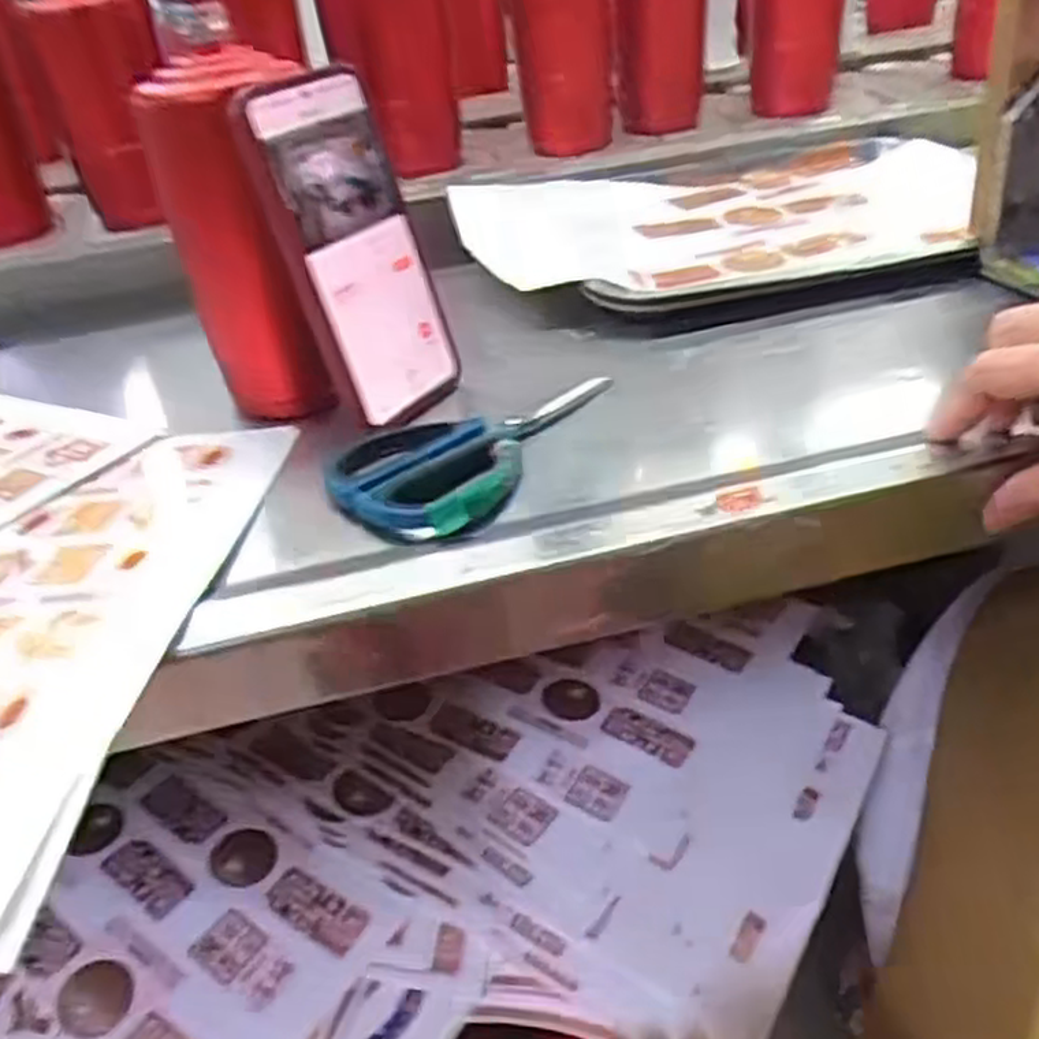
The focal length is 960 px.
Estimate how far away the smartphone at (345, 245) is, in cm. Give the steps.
Edges: (285, 78), (414, 416)
True span across the line of sight ≈ 17.9 cm
Span in pixels = √((414 - 285)² + (416 - 78)²) = 362 px
Depth = focal length × true span / span in pixels = 960 × 17.9 / 362 = 47.5 cm
